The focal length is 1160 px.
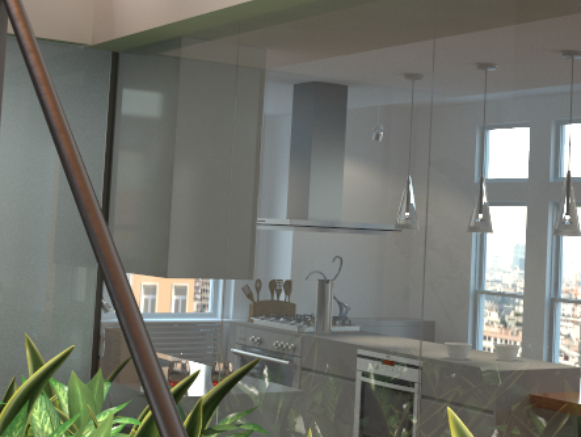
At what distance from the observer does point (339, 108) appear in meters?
3.70

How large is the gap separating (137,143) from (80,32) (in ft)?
1.86

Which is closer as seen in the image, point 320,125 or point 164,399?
point 164,399

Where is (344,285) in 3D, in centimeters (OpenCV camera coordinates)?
(17, 21, 362)

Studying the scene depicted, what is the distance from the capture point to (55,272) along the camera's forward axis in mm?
5225

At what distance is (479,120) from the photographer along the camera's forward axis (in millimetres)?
3089

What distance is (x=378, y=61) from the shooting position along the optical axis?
352 centimetres

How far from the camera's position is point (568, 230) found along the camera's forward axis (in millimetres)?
2778

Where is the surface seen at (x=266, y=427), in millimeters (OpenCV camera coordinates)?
(-75, 698, 3986)

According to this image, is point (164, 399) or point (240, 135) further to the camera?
point (240, 135)

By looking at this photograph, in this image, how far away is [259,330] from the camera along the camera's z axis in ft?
13.3

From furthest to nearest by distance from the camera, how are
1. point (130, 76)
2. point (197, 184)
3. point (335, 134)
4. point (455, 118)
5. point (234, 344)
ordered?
point (130, 76), point (197, 184), point (234, 344), point (335, 134), point (455, 118)

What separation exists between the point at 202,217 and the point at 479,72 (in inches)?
65.8

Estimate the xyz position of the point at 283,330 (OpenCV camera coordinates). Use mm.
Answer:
(-19, 369, 3922)

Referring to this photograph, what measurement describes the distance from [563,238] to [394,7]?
40.0 inches

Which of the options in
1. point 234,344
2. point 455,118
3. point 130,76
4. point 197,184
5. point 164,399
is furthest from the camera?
point 130,76

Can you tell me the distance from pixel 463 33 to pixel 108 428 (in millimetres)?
1389

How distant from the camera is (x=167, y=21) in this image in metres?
4.51

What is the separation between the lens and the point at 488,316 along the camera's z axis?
3021 millimetres

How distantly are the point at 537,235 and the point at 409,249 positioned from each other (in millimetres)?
537

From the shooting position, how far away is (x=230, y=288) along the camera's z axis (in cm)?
426

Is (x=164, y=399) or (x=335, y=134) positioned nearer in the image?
(x=164, y=399)

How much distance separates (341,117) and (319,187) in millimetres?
247
